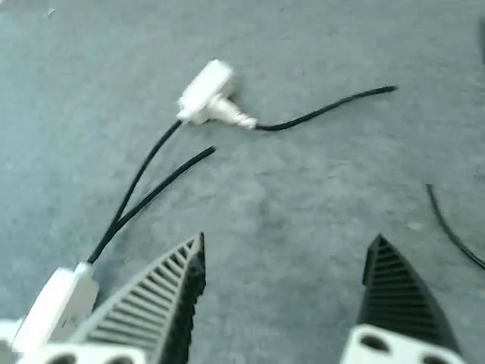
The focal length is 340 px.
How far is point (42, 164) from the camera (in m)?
0.28
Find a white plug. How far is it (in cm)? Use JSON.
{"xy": [202, 102], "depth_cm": 26.2}
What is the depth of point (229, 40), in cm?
33.3
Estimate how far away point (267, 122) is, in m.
0.28
